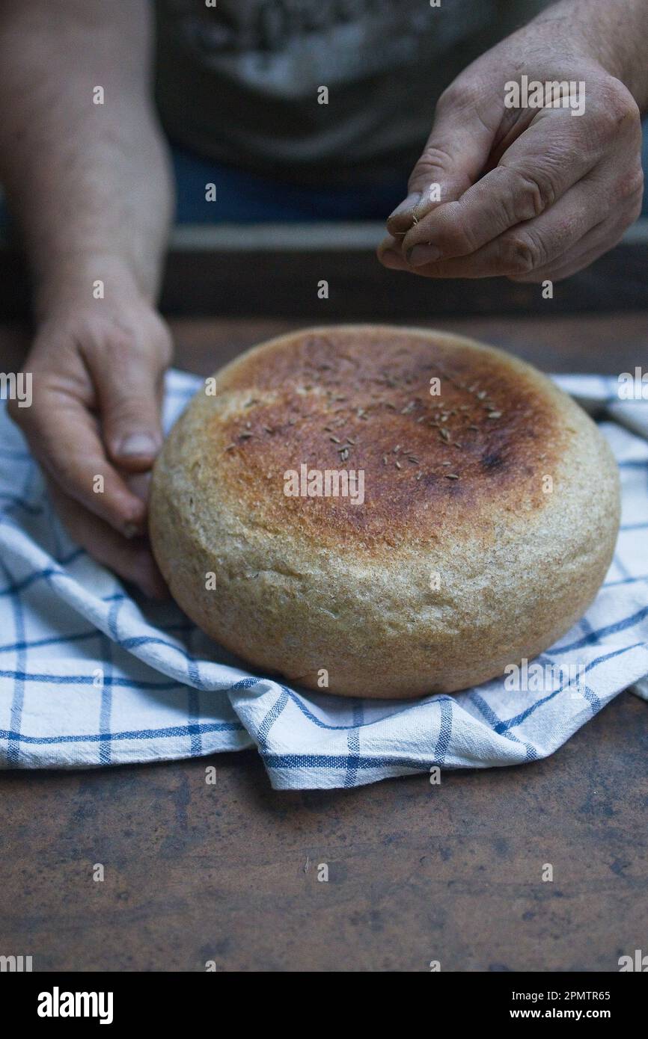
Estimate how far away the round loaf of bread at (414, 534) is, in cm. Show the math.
Endpoints: (149, 510), (621, 510)
True span ≈ 19.6 cm
Span in the image = 621 - 149 = 472 px
Focal length ≈ 1580 px
Depth = focal length * true span / span in the image = 1580 * 19.6 / 472 = 65.6 cm
